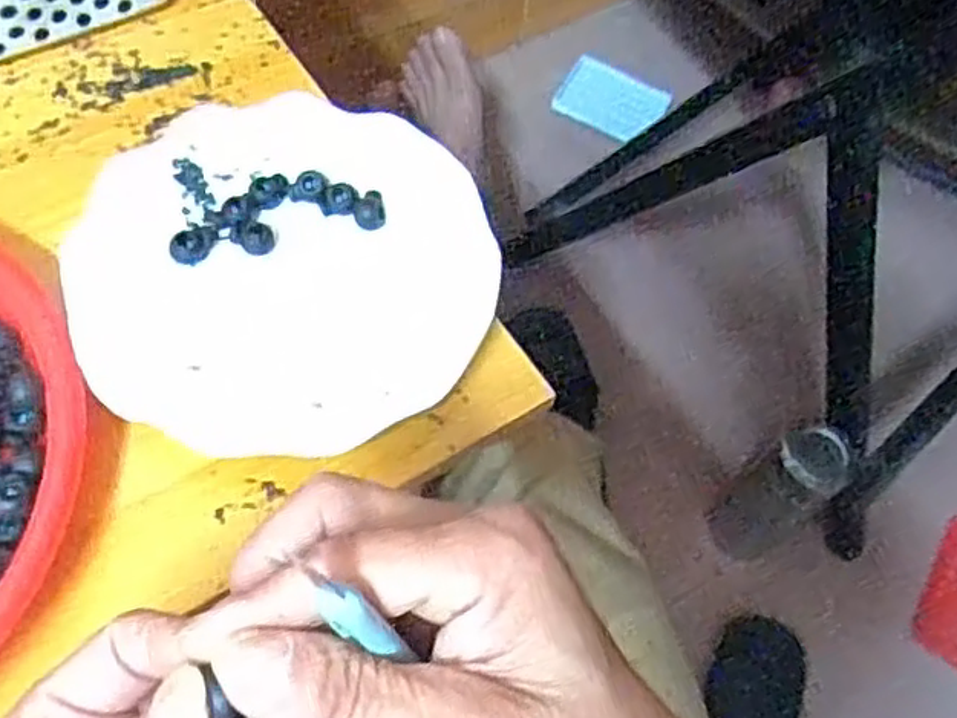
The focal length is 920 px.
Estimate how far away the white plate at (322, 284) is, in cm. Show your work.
Edges: (58, 267), (502, 267)
Real size ~ 20.0 cm
Size in the image = 502 - 58 = 444 px
Depth = focal length * real size / size in the image = 920 * 20.0 / 444 = 41.4 cm
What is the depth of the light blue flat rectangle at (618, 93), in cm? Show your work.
Edges: (565, 76), (659, 120)
Real size ~ 12.8 cm
Size in the image = sqrt((659 - 565)**2 + (120 - 76)**2) = 104 px
Depth = focal length * real size / size in the image = 920 * 12.8 / 104 = 113.2 cm
